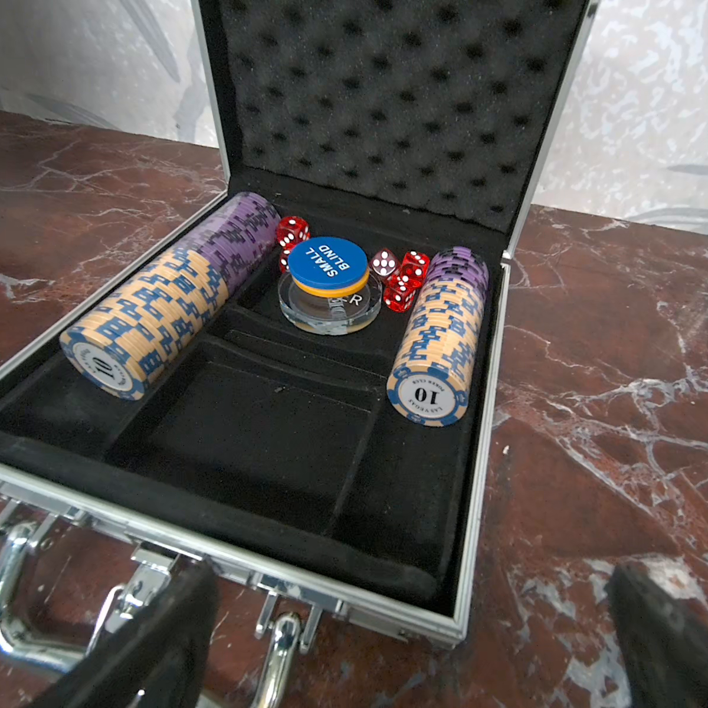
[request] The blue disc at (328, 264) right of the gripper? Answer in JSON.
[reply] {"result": false}
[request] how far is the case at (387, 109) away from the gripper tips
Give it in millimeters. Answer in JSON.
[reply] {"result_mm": 238}
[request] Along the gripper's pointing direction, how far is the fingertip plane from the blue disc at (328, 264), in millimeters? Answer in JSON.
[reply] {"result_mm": 181}
